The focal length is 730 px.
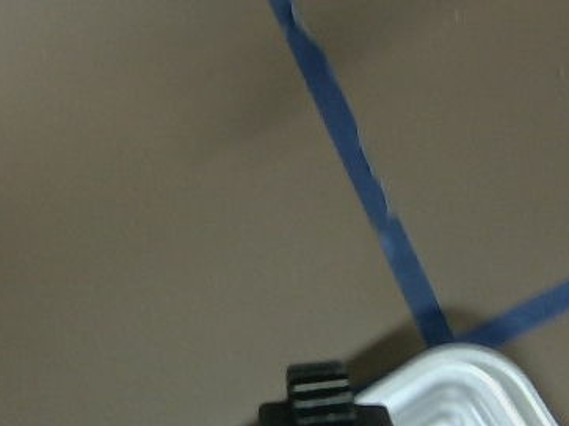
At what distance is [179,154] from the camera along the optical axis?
0.25m

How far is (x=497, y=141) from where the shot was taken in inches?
9.90

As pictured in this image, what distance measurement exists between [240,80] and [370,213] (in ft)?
0.21

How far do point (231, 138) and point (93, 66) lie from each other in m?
0.05

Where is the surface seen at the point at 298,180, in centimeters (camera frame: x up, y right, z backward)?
(1.1, 0.5, -25.0)

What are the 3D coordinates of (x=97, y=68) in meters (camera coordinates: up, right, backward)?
(0.049, -0.063, -0.245)

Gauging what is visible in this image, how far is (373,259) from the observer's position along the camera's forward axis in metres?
0.25

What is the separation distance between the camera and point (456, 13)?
0.25 meters

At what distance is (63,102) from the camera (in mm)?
245

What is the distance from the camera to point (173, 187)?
0.817 feet

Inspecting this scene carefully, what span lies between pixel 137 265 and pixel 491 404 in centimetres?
13.2

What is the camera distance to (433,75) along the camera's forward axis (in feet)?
0.82

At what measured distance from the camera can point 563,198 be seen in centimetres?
25.4

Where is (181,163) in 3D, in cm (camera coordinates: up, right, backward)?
(1.7, -3.5, -24.8)

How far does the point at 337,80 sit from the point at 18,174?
0.373ft

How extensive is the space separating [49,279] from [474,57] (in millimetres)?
164

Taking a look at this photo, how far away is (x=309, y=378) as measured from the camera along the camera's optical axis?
157 millimetres

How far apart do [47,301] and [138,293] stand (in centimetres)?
3.1
